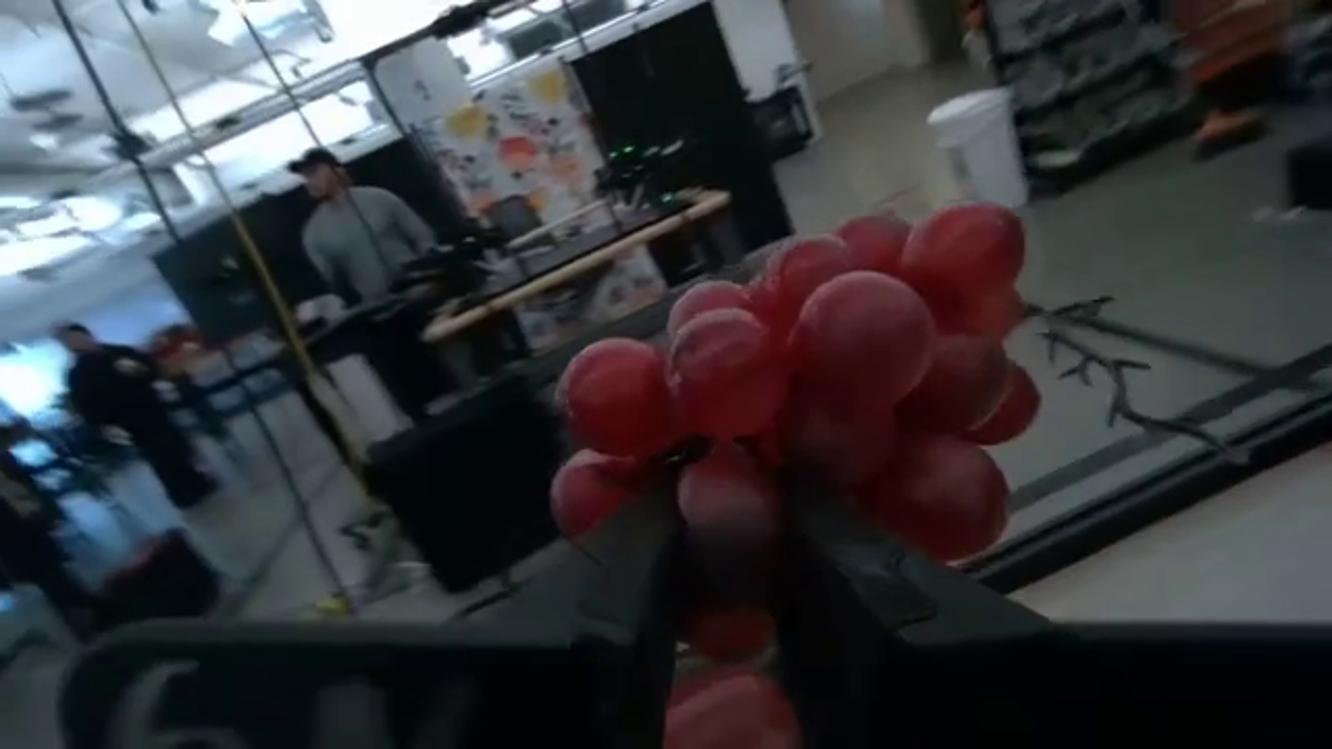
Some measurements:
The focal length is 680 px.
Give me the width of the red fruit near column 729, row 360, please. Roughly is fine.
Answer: 2 cm.
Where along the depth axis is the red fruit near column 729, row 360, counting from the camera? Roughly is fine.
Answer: 10 cm.
